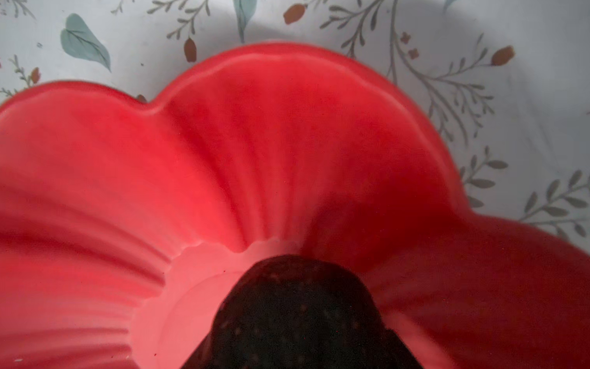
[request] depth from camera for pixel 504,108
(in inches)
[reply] Maybe 3.9 in.
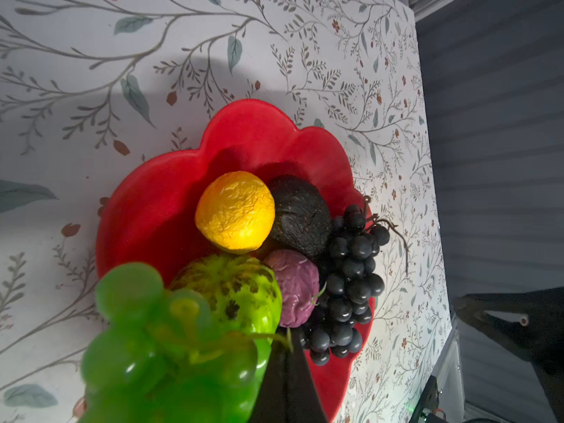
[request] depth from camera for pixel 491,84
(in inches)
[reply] Maybe 19.0 in.
